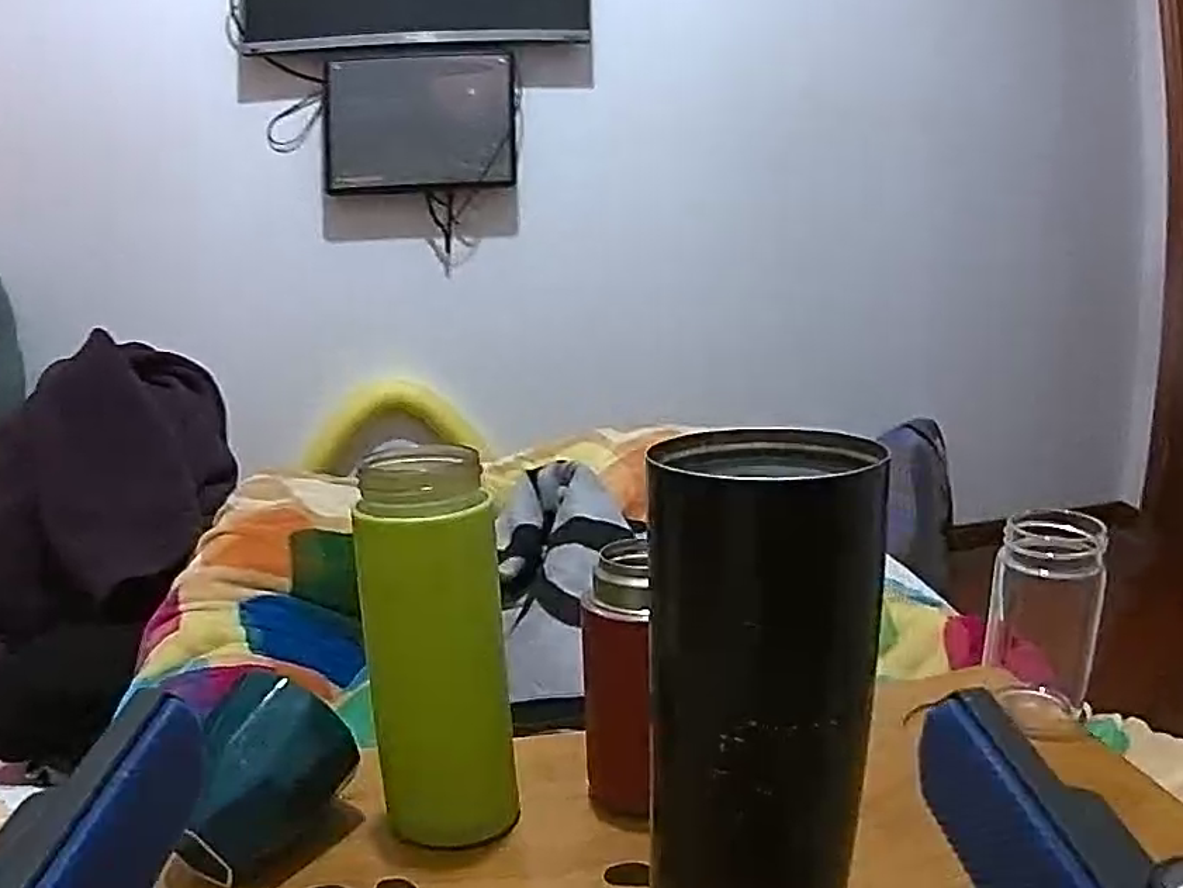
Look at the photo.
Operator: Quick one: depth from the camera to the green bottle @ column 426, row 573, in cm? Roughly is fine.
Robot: about 34 centimeters
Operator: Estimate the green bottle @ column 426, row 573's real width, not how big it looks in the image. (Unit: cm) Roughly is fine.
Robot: about 6 centimeters
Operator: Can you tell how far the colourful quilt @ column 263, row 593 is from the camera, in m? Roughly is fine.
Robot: about 0.83 meters
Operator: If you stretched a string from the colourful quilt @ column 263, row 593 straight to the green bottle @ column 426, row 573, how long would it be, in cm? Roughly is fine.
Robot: about 56 centimeters
